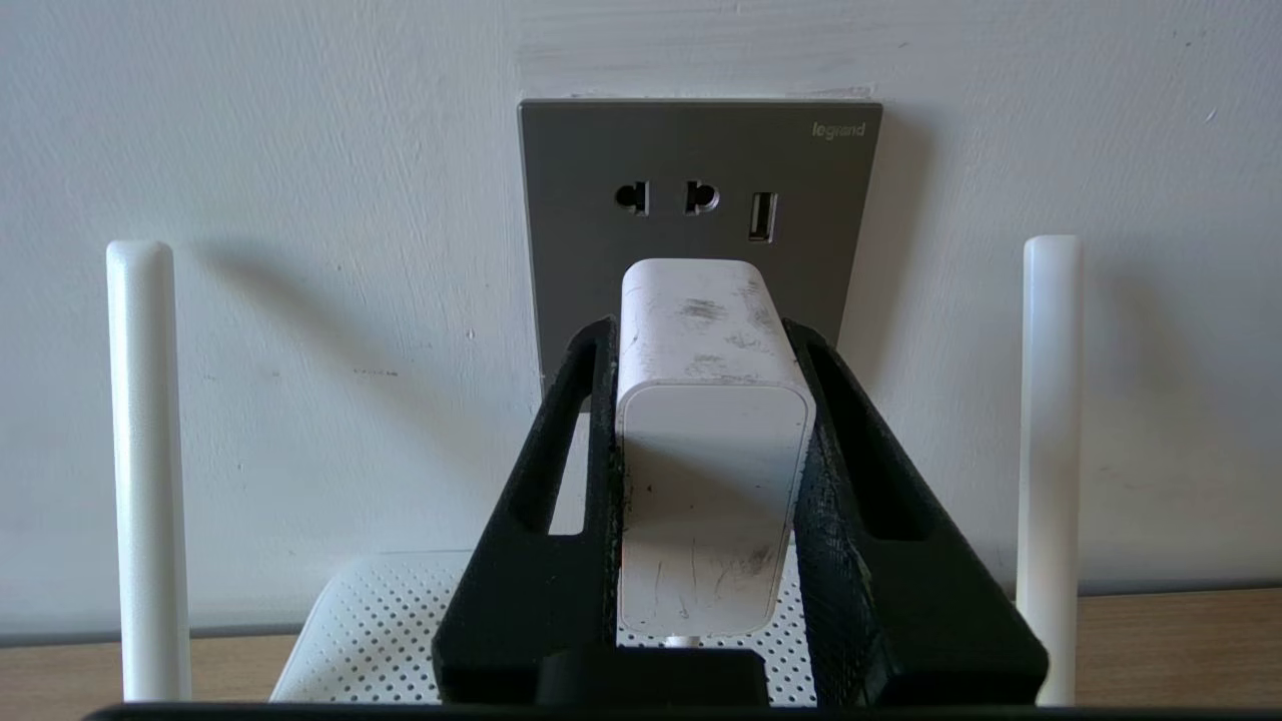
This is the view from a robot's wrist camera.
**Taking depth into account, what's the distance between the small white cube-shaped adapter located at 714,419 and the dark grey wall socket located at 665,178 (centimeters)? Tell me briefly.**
About 9.2 centimeters apart.

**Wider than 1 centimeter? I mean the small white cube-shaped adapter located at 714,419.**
yes

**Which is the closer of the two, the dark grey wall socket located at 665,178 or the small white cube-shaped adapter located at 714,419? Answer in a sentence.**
The small white cube-shaped adapter is closer.

